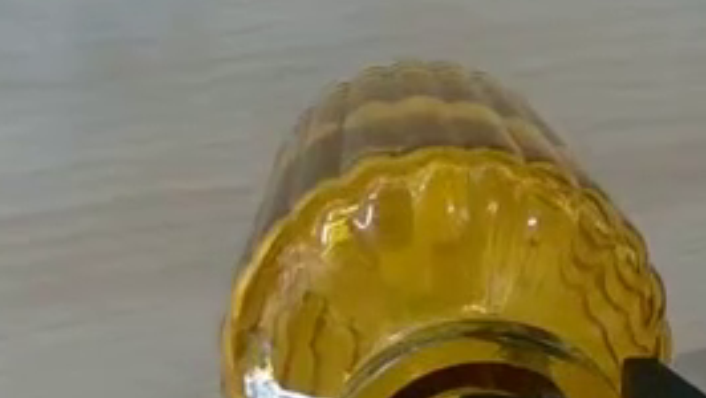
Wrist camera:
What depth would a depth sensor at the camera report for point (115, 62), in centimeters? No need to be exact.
Somewhere near 23 centimetres.
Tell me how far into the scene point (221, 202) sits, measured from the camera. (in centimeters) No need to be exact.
22 centimetres from the camera.
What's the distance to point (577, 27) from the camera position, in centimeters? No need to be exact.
It's 24 centimetres away.
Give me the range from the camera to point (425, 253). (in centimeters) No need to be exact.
It's roughly 10 centimetres from the lens.
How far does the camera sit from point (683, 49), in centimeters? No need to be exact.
About 24 centimetres.
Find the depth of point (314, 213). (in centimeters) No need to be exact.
I'd estimate 11 centimetres.
